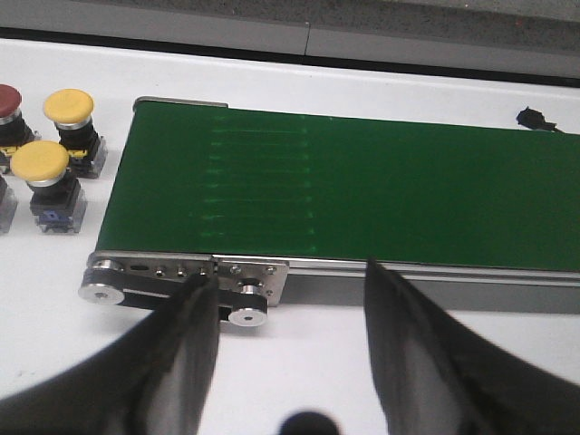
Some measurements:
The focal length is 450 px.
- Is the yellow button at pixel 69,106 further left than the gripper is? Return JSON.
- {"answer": true}
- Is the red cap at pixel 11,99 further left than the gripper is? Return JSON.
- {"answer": true}
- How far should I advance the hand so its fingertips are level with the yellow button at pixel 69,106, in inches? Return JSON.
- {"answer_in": 10.9}
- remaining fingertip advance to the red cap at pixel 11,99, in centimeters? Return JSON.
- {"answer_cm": 27.6}
